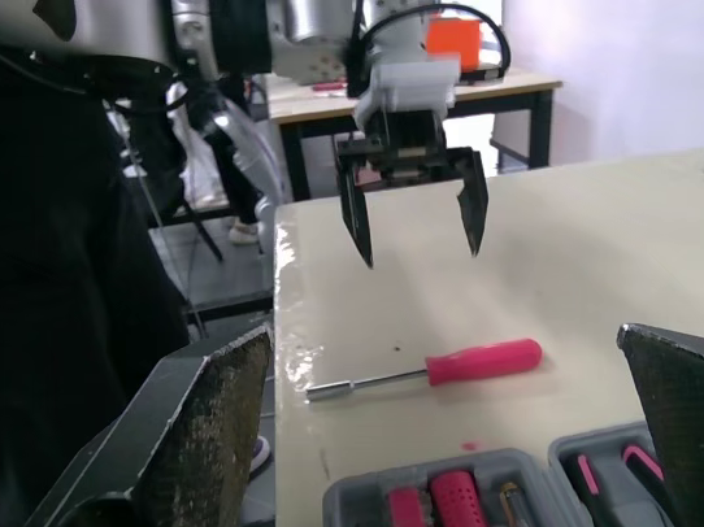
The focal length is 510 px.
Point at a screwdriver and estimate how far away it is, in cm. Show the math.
Location: (509, 357)
Edges: (307, 390), (541, 352)
Size in pixels = sqrt((541 - 307)^2 + (390 - 352)^2) = 237 px
Physical size: about 17.3 cm
Distance = focal length * physical size / size in pixels = 510 * 17.3 / 237 = 37.2 cm
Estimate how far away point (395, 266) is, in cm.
52.2
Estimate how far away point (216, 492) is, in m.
0.070
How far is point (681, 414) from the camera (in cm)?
8.1
